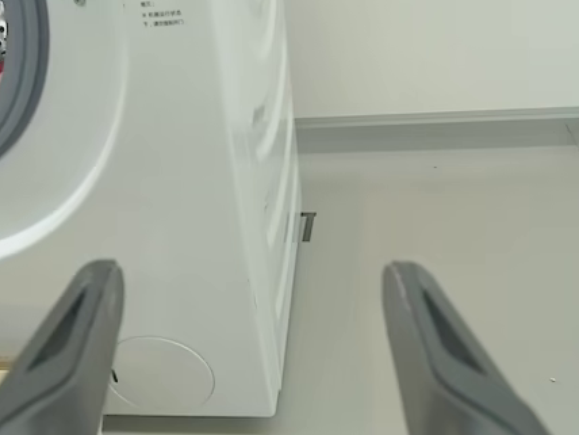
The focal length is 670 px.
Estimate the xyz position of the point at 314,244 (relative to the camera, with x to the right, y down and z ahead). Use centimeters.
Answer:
(3.3, 3.7, 92.2)

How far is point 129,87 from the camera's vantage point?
0.453 m

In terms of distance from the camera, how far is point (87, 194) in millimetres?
504

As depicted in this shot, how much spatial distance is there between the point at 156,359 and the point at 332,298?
28.2 centimetres

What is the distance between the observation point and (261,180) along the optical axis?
595mm

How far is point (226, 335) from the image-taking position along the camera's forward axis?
576 millimetres

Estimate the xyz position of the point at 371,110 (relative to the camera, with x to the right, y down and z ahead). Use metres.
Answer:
(0.128, -0.169, 1.077)

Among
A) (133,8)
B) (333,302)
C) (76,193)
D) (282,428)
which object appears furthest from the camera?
(333,302)

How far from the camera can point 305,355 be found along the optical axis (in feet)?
2.420

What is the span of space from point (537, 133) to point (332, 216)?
0.413m

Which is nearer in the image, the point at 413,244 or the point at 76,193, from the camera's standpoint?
the point at 76,193

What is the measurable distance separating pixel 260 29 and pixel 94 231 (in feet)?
0.786

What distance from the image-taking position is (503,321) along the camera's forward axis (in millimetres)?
764

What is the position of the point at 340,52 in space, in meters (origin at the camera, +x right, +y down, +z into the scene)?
(0.075, -0.250, 1.024)

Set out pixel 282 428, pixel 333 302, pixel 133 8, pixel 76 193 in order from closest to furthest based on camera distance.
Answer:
1. pixel 133 8
2. pixel 76 193
3. pixel 282 428
4. pixel 333 302

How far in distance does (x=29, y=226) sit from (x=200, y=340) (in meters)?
0.176

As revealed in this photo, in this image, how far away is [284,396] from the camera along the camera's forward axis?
686mm

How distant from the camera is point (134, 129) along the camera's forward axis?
0.471 metres

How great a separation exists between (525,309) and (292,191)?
12.18 inches

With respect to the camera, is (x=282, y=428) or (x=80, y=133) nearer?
(x=80, y=133)

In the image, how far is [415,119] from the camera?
1.086 m

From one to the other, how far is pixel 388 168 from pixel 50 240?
663mm
